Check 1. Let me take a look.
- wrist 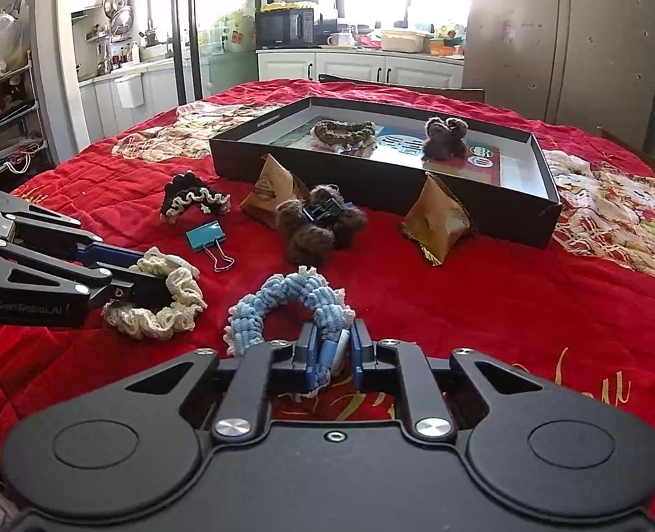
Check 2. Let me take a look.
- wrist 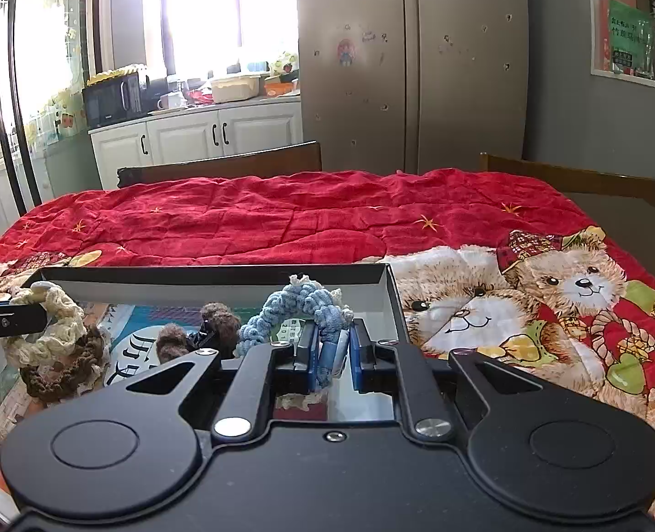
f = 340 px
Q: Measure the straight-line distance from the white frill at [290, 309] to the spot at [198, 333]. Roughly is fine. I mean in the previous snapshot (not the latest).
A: About 5 centimetres
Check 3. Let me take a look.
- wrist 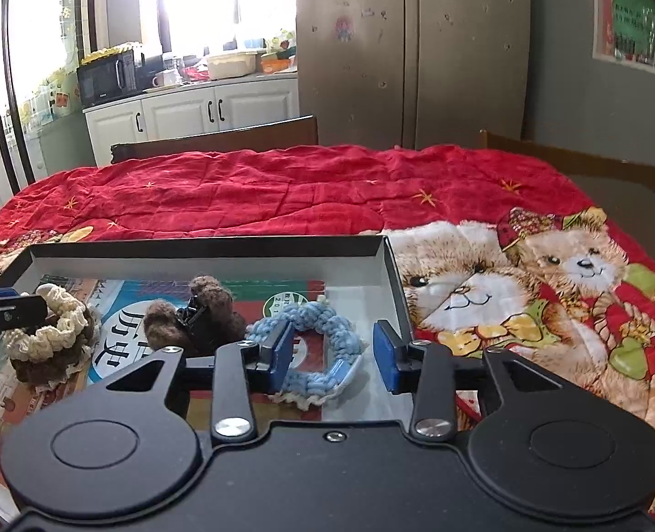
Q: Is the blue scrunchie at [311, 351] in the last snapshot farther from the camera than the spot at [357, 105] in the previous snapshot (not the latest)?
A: No
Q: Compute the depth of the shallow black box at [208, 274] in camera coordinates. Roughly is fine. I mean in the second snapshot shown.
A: About 24 centimetres
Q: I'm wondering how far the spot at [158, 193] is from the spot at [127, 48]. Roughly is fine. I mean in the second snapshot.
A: About 206 centimetres
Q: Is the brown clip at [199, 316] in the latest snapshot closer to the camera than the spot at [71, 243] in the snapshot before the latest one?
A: Yes
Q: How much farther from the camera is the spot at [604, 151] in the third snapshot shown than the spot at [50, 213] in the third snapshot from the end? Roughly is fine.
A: 59 centimetres
